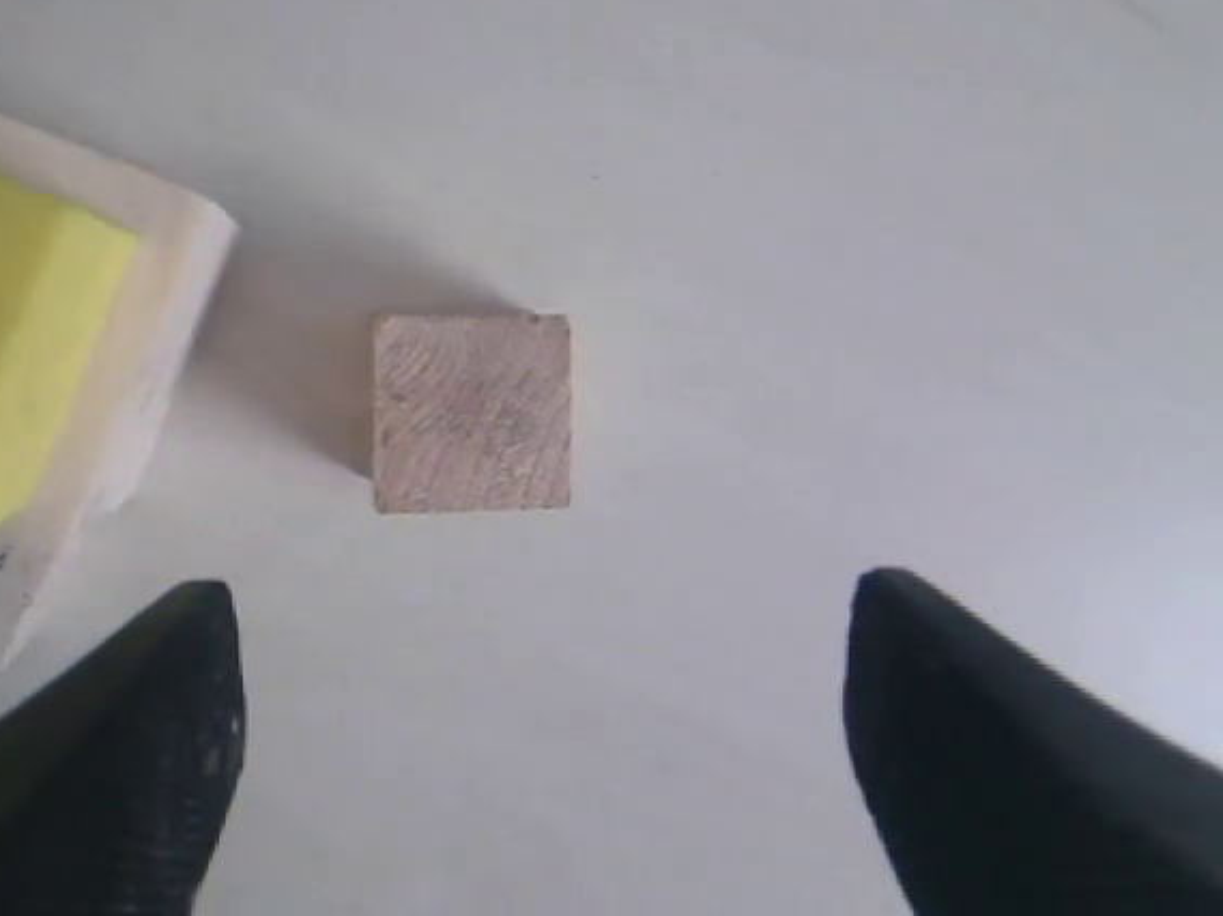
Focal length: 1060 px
The estimated width of the tiny wood cube is 0.048 m.
The tiny wood cube is at a depth of 0.262 m.
